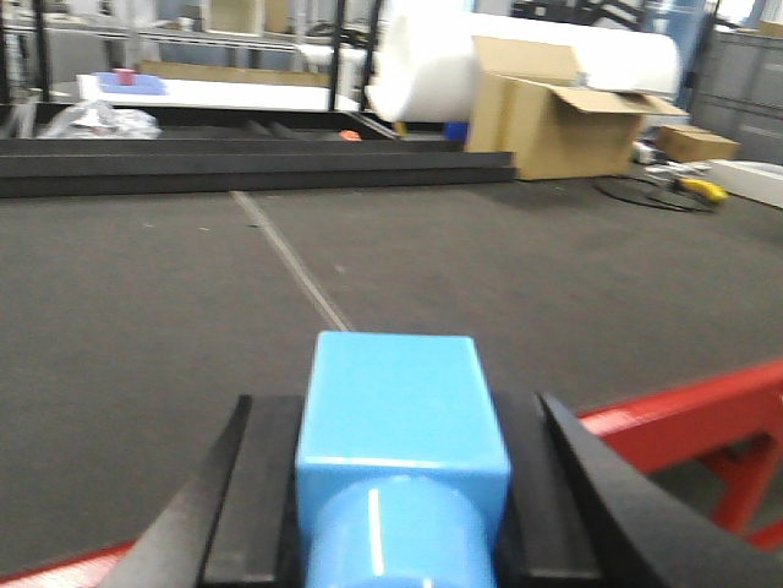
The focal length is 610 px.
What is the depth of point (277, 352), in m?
0.767
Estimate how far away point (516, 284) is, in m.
1.037
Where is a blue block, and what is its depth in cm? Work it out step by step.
Position in the image: (404, 468)
Endpoints: (296, 459), (508, 459)
Apparent size = 508 - 296 = 212 px
Real size ≈ 3.0 cm
Depth = focal length × real size / apparent size = 610 × 3.0 / 212 = 8.6 cm
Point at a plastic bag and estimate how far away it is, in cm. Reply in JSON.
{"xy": [126, 121], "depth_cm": 153.4}
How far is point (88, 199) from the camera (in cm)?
119.2
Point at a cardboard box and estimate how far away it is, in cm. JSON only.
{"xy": [560, 129], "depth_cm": 156.1}
